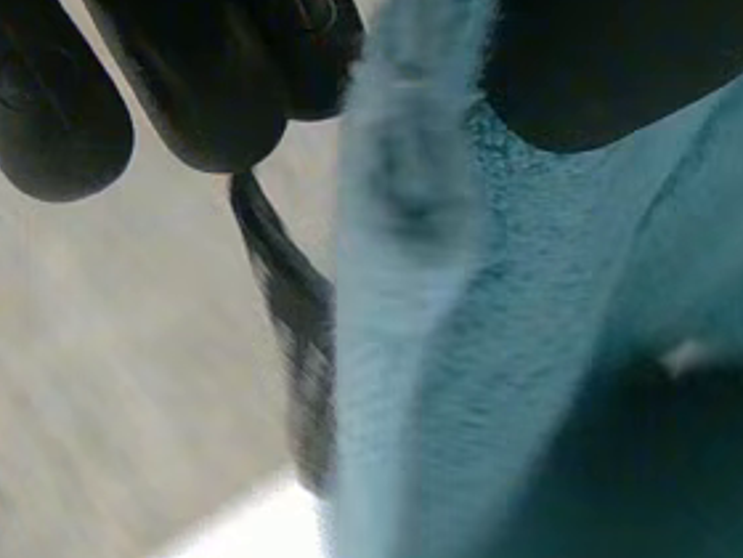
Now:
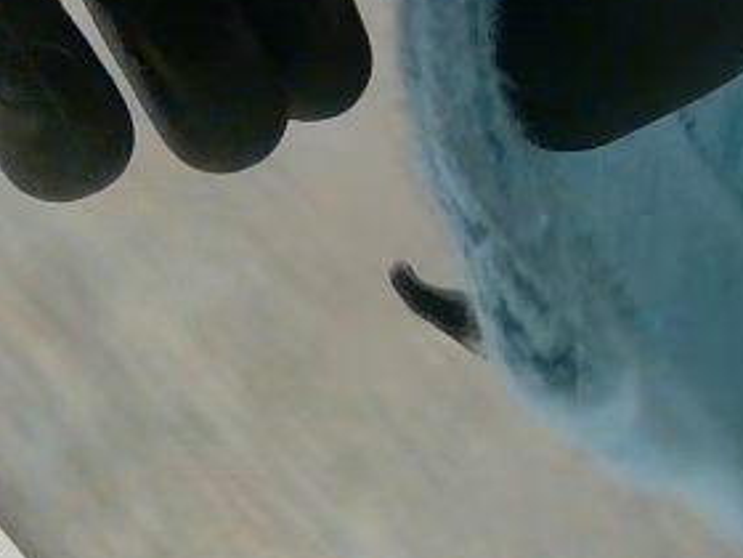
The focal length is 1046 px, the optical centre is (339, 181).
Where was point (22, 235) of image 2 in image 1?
out of view
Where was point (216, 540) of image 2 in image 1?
out of view
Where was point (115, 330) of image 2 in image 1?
out of view
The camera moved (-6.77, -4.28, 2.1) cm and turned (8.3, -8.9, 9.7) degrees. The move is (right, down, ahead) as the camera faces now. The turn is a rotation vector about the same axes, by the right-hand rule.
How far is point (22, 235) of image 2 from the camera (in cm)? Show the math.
Match in image 1: out of view, so can't triangulate
Depth by eye ≈ 58.3 cm
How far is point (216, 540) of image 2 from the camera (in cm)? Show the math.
Match in image 1: out of view, so can't triangulate
Depth by eye ≈ 56.7 cm
